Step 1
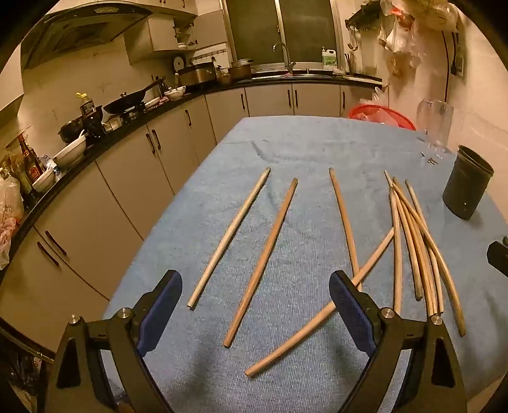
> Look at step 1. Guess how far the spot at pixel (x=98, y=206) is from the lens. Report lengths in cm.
About 65.6 cm.
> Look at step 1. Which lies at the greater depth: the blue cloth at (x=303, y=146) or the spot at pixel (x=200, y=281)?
The blue cloth at (x=303, y=146).
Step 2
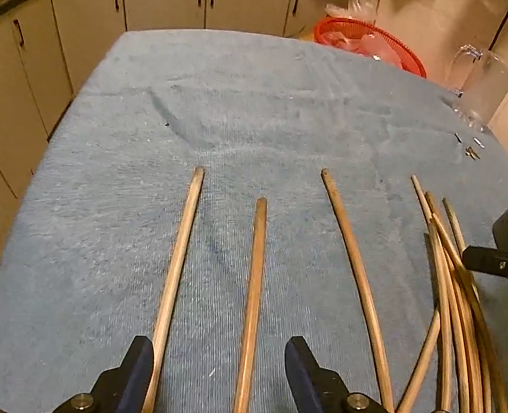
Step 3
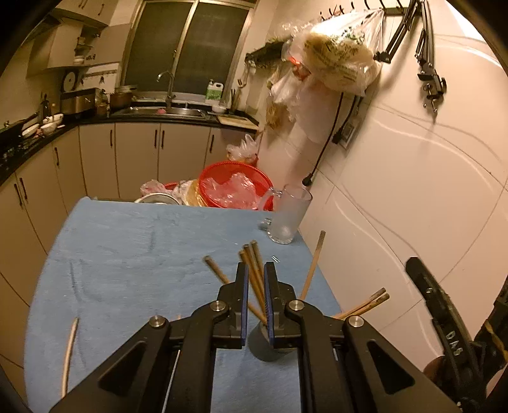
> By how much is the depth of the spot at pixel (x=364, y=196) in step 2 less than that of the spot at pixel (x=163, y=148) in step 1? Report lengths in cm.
80.4 cm.
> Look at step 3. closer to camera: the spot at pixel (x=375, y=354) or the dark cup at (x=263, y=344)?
The spot at pixel (x=375, y=354).
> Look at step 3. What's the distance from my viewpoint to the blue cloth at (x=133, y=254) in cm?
About 36.4 cm.
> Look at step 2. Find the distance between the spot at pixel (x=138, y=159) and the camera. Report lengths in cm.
About 24.6 cm.
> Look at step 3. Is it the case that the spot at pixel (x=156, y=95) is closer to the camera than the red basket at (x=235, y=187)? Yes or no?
No.
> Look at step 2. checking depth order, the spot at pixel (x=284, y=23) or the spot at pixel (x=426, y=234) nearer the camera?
The spot at pixel (x=426, y=234).
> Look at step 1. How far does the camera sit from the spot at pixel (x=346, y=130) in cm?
About 51.1 cm.
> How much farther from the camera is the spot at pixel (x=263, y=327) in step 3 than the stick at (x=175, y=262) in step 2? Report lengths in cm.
5.5 cm.
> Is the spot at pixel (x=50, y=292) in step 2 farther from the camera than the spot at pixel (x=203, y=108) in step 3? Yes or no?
No.
